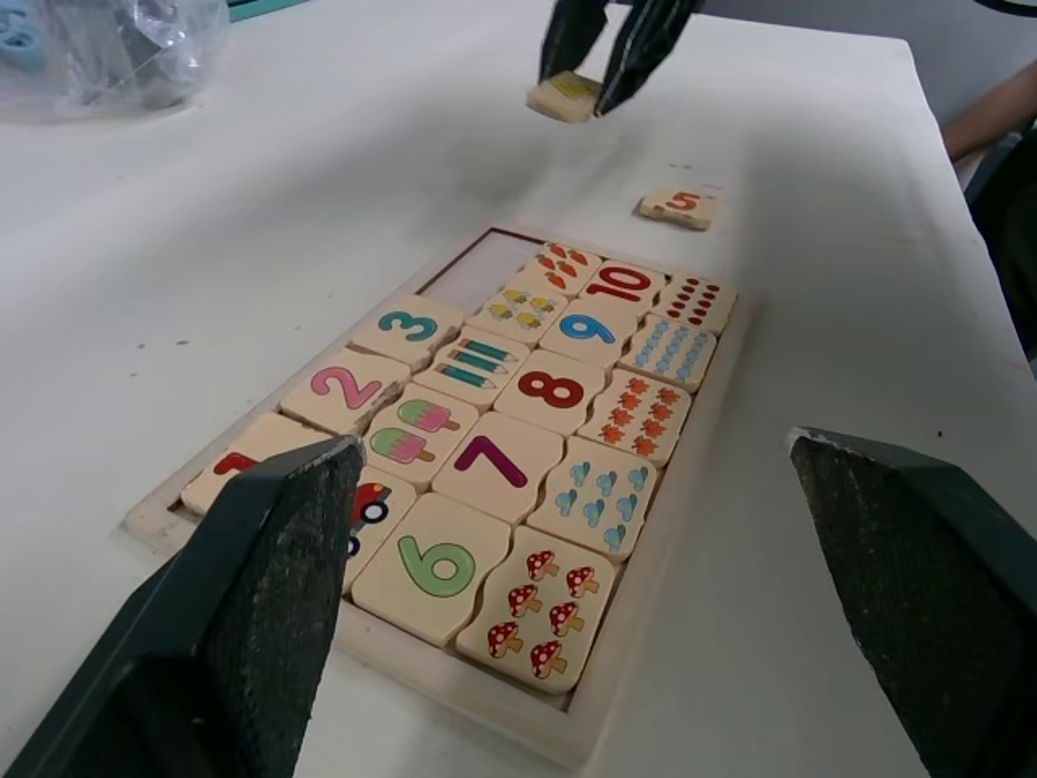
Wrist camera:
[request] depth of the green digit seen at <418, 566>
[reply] 15.4 centimeters
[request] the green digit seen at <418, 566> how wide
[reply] 1.2 centimeters
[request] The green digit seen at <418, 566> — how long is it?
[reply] 1.8 centimeters
